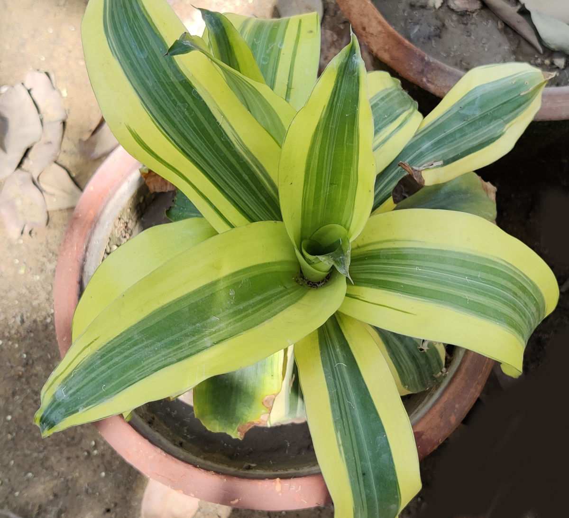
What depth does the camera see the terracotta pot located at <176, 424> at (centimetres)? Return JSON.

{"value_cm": 46.2}

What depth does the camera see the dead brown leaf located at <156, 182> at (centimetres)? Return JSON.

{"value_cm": 44.7}

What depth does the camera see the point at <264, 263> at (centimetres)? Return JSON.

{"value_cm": 31.9}

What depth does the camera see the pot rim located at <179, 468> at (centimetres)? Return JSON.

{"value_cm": 41.9}

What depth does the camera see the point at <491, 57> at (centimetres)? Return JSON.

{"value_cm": 53.8}

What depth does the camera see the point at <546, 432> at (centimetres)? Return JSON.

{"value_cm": 50.5}

